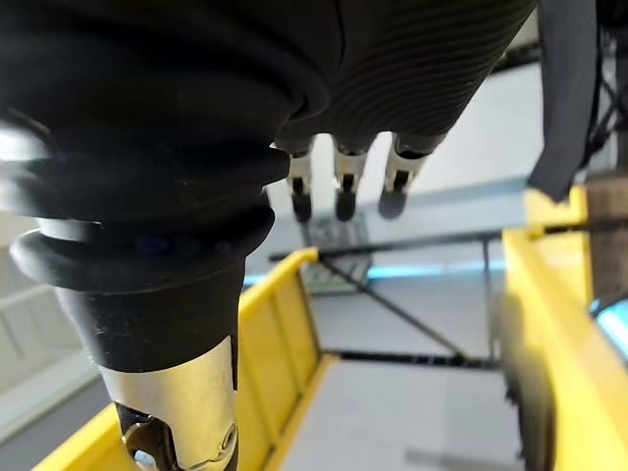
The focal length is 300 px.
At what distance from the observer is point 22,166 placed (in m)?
0.04

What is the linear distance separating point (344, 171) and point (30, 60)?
0.405 ft

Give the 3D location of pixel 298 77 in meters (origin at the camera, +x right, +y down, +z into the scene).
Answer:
(-0.001, -0.033, 0.058)

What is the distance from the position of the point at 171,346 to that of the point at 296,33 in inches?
2.68

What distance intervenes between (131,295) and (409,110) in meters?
0.08

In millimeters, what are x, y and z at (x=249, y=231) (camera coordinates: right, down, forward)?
(-12, -4, 66)

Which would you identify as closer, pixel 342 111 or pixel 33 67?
pixel 33 67

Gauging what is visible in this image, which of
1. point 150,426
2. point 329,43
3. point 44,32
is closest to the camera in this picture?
point 44,32

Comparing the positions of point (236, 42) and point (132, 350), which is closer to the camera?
point (236, 42)

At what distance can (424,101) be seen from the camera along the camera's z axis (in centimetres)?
7.7

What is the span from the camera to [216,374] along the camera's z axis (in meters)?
0.08

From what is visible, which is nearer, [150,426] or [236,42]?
[236,42]

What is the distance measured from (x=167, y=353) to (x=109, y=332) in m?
0.01

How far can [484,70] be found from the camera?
0.07 meters

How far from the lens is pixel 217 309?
0.07 meters

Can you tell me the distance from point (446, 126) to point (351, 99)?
0.106 ft

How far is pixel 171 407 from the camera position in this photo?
0.08m

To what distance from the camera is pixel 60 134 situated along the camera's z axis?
0.04 meters

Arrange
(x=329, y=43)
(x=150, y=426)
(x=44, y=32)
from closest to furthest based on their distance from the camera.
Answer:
1. (x=44, y=32)
2. (x=329, y=43)
3. (x=150, y=426)

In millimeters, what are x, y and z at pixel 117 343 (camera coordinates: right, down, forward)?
(-41, 21, 65)

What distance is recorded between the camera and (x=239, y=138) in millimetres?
58

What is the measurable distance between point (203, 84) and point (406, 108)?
0.06m

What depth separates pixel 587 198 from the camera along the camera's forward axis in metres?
1.06
